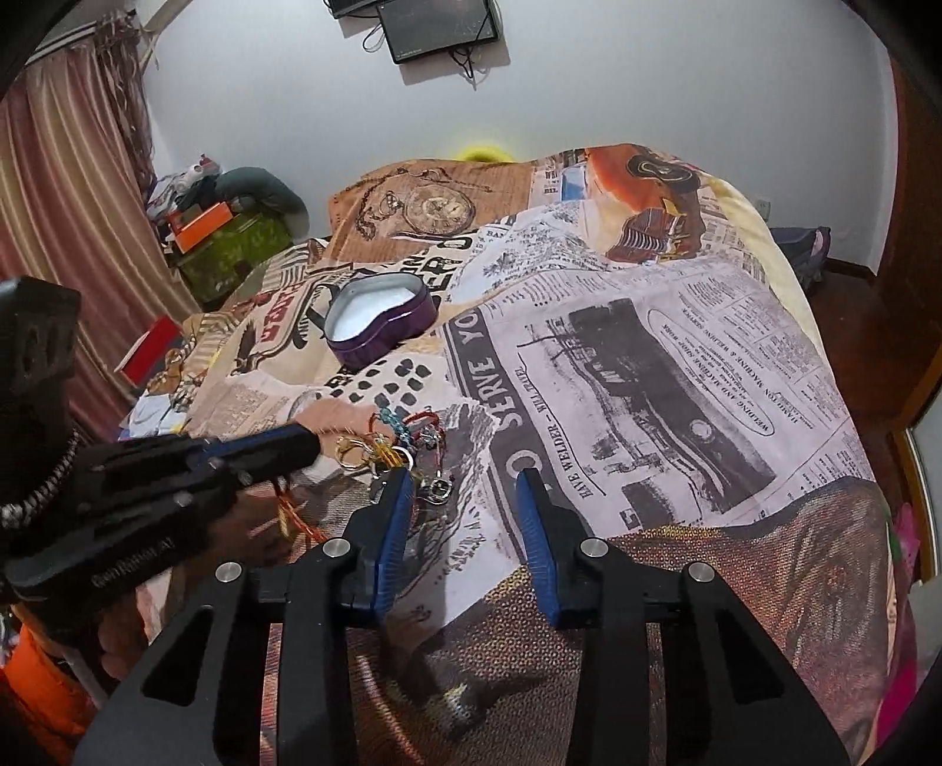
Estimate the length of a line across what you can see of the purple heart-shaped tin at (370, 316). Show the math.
Physical size ≈ 10.0 cm
Opposite edges: (326, 343), (425, 284)
Size in the image = √((425 − 326)² + (343 − 284)²) = 115 px
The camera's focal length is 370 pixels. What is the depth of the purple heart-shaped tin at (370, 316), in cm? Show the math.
Depth = focal length × physical size ÷ size in the image = 370 × 10.0 ÷ 115 = 32.2 cm
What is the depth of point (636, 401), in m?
0.184
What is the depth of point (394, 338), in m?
0.312
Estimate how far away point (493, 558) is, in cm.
11.7
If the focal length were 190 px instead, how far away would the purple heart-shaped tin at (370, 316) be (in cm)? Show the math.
Depth = focal length × physical size ÷ size in the image = 190 × 10.0 ÷ 115 = 16.5 cm
